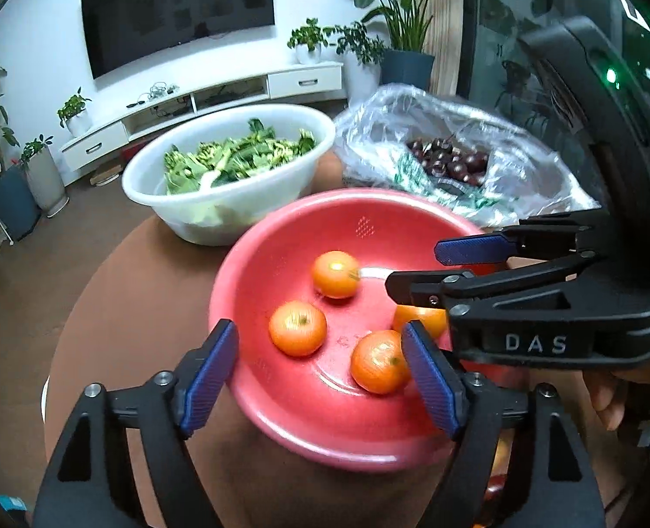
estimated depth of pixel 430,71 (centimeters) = 161.1
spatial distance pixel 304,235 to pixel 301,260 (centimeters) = 1.9
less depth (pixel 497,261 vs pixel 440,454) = pixel 440,454
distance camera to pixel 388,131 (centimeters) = 26.3
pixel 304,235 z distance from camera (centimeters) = 20.7
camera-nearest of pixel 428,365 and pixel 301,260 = pixel 428,365
